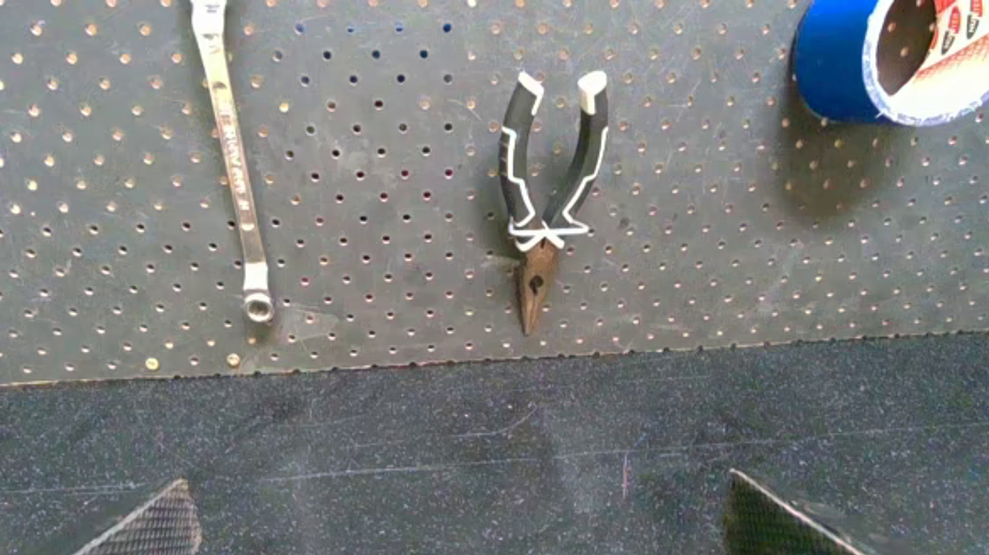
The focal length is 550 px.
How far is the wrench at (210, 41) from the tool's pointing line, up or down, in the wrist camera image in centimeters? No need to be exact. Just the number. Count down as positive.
-7
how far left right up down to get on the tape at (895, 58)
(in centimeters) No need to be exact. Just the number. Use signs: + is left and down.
[-24, -6]
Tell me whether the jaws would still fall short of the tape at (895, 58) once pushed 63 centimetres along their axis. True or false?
false
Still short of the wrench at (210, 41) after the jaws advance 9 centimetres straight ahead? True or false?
true
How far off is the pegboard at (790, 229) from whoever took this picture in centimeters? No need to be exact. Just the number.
36
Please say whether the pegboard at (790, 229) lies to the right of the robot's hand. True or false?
true
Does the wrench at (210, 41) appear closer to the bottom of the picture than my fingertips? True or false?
false
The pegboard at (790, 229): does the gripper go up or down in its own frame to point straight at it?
down
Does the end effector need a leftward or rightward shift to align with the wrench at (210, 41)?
left
